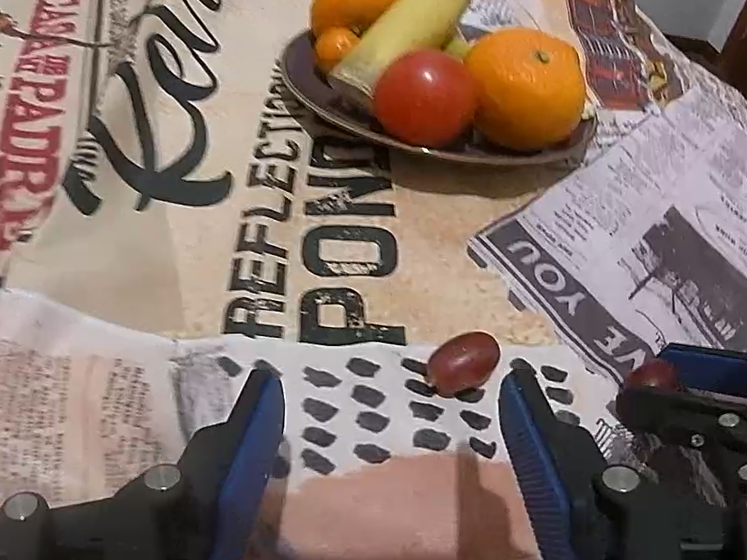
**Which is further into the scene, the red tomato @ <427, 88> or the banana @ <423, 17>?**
The banana.

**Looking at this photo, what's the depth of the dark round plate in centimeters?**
Around 26.3 cm.

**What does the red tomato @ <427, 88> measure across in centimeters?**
Around 4.6 cm.

